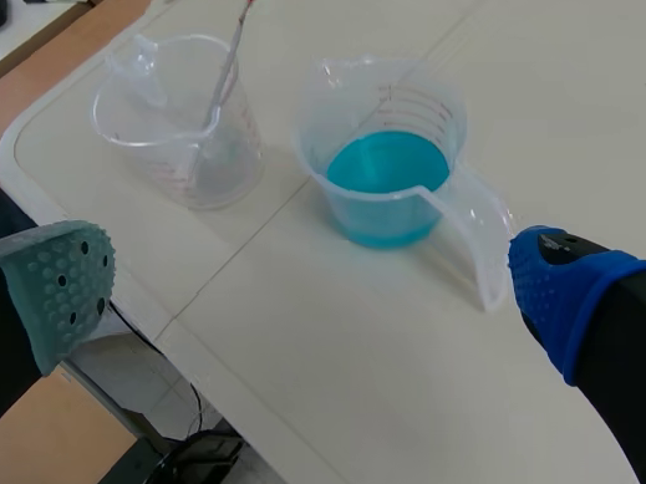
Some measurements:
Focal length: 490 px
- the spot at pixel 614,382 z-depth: 0.081 m
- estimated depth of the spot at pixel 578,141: 0.325 m
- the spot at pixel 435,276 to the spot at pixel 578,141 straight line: 0.143 m
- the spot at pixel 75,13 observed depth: 0.890 m
